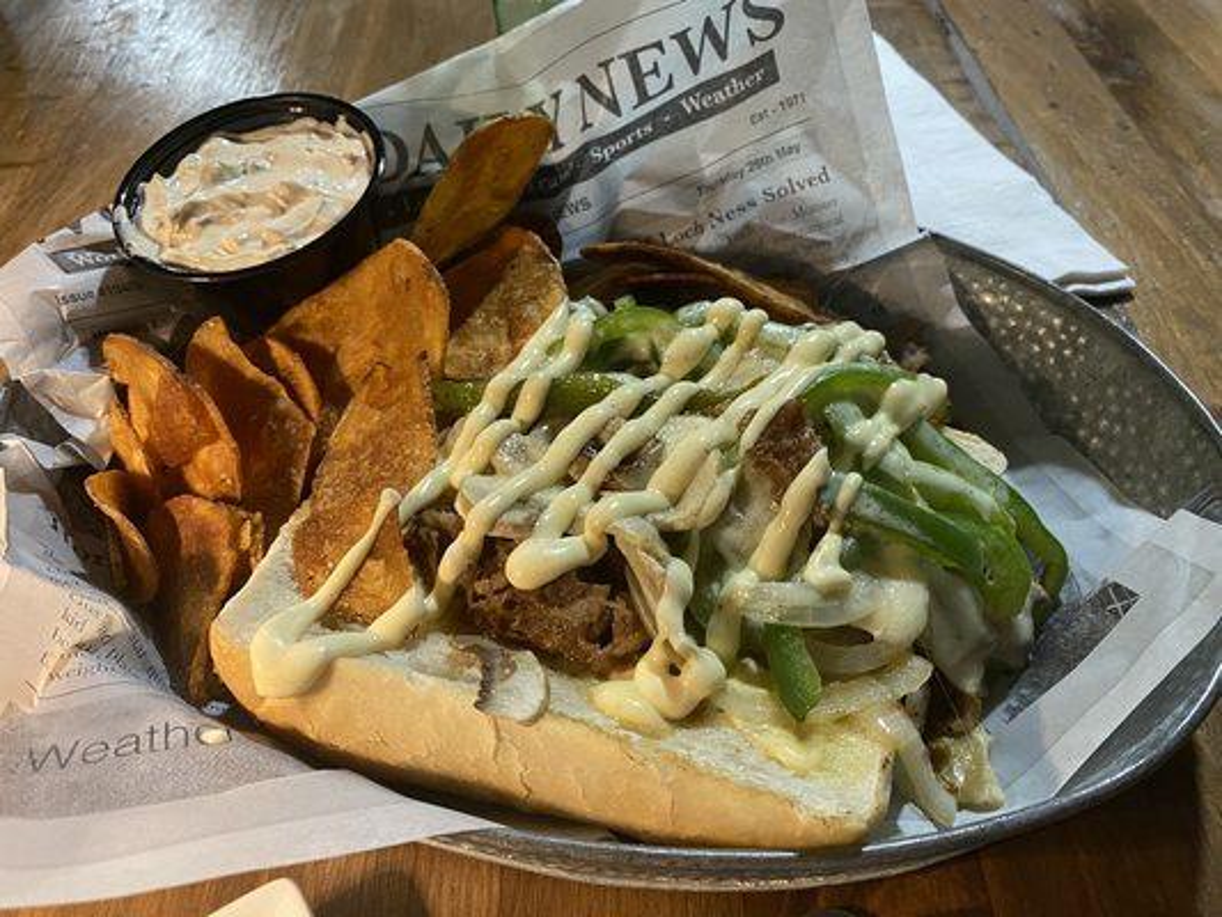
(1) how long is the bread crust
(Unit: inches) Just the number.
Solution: 5.7
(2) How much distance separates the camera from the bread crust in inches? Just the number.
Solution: 13.6
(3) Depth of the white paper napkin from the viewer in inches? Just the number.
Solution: 20.1
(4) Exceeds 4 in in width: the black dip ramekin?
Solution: Nope
